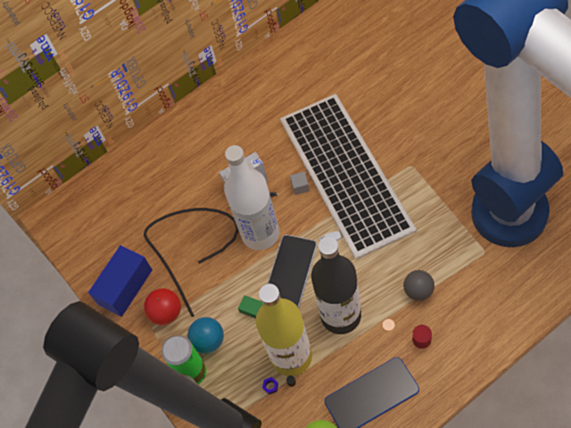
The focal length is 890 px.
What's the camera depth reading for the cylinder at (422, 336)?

around 1.58 m

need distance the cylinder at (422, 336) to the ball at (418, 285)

around 0.09 m

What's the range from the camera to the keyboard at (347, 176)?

around 1.77 m

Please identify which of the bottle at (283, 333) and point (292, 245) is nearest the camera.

the bottle at (283, 333)

